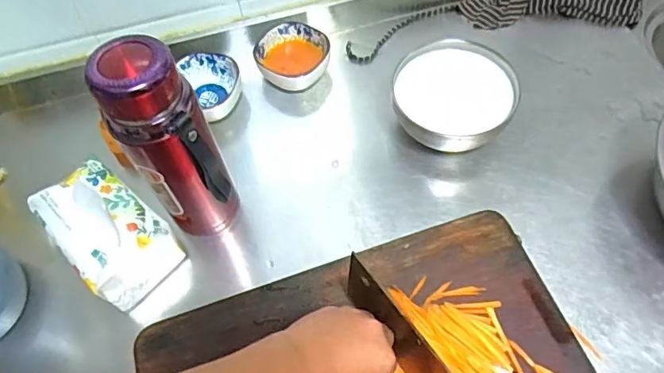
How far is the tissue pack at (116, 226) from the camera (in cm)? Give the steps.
Endpoints: (64, 178), (154, 289)
Physical span ≈ 15.0 cm
Span in the image = sqrt((154 - 64)^2 + (289 - 178)^2) = 143 px
Focal length ≈ 510 px
Depth = focal length * physical span / span in the image = 510 * 15.0 / 143 = 53.5 cm
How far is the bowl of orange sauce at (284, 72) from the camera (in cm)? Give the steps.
Endpoints: (253, 54), (329, 54)
Physical span ≈ 10.3 cm
Span in the image = 329 - 253 = 76 px
Depth = focal length * physical span / span in the image = 510 * 10.3 / 76 = 69.1 cm
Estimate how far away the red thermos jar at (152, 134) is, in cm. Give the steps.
Endpoints: (108, 40), (221, 231)
Physical span ≈ 21.2 cm
Span in the image = sqrt((221 - 108)^2 + (231 - 40)^2) = 222 px
Depth = focal length * physical span / span in the image = 510 * 21.2 / 222 = 48.7 cm
